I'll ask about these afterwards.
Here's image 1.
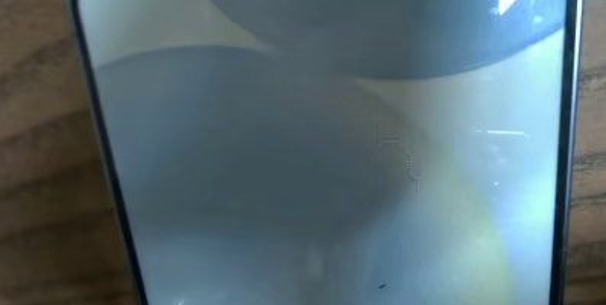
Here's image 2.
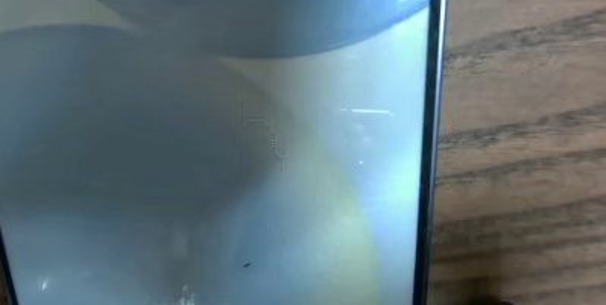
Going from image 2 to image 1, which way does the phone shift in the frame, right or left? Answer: right
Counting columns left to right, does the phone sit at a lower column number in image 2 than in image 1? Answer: yes
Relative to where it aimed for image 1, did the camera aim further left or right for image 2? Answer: right
